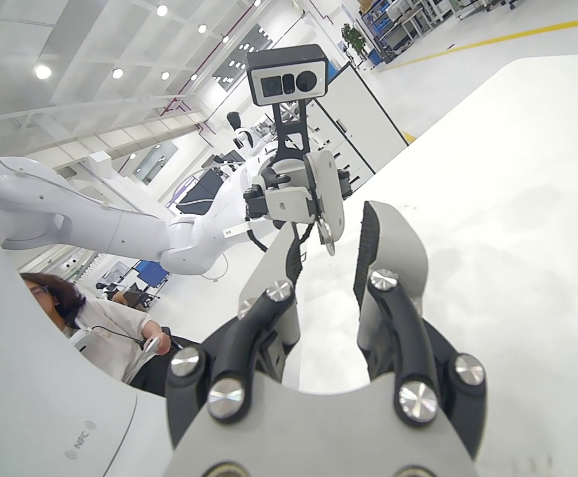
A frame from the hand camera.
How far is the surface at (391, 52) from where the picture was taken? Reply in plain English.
Measured from the camera, the surface at (391, 52) is 5217 mm away.
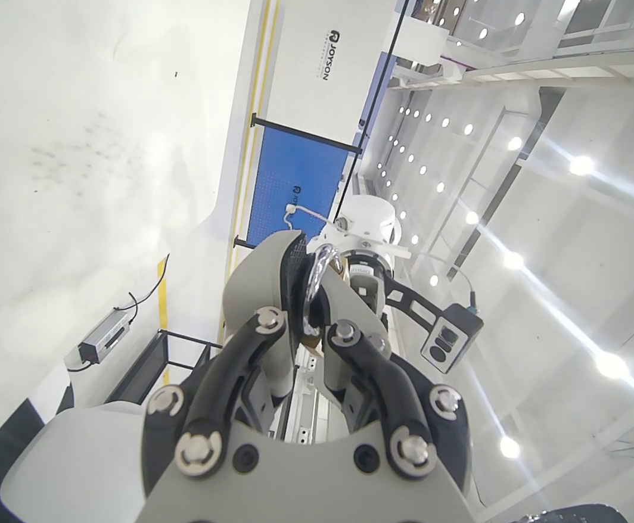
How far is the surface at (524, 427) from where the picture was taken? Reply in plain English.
Measured from the camera, the surface at (524, 427) is 7174 mm away.
